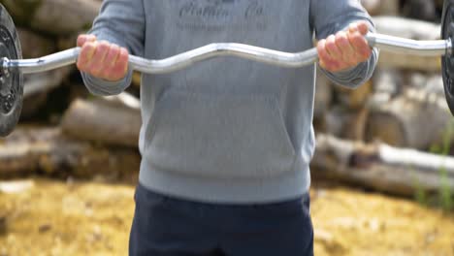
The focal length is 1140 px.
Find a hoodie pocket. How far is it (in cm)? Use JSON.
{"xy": [218, 136], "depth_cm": 229.7}
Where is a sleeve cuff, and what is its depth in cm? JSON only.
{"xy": [106, 84], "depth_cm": 223.7}
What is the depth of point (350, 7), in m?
2.229
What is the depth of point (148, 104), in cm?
236.0
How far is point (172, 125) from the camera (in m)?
2.312
